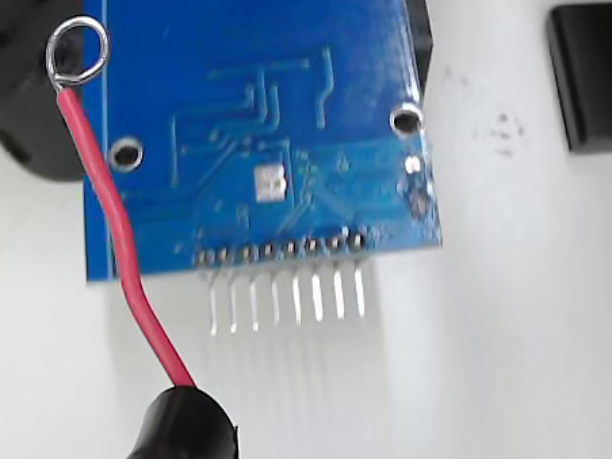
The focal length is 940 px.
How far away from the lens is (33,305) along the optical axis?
0.307 metres

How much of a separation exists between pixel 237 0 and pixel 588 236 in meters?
0.143

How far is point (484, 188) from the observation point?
0.308m

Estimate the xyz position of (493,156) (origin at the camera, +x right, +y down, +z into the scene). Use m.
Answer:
(0.063, -0.025, 0.311)

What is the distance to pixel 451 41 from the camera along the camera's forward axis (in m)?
0.322

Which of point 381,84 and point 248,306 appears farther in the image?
point 248,306

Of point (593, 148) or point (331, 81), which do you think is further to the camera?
point (593, 148)

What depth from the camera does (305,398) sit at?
29.5 centimetres

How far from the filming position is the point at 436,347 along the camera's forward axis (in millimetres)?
296

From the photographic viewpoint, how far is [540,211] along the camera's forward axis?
0.305 meters

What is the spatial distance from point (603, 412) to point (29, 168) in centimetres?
21.1

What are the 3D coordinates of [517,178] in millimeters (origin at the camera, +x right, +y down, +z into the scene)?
(71, -17, 308)

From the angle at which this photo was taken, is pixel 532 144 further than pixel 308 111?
Yes

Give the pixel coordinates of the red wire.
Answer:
(117,237)

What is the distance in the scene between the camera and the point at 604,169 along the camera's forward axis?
1.008 ft

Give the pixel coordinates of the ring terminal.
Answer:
(77, 48)

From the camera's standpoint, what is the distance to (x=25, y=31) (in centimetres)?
24.5

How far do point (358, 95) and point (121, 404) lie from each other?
13.4cm

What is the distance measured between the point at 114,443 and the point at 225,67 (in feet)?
0.438
